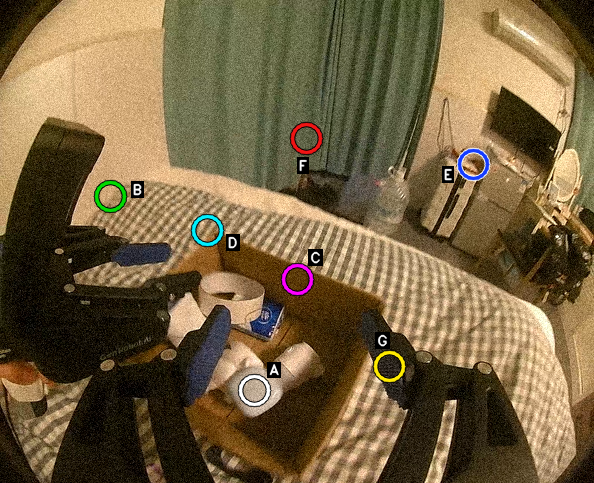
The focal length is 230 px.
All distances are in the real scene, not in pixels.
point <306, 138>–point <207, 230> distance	1715 millimeters.
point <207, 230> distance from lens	415 millimeters.
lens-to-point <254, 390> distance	196 millimeters.
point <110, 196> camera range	394 millimeters.
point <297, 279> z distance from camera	257 millimeters.
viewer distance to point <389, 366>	80 millimeters.
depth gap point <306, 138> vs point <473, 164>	585 millimeters.
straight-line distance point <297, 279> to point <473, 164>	1777 millimeters.
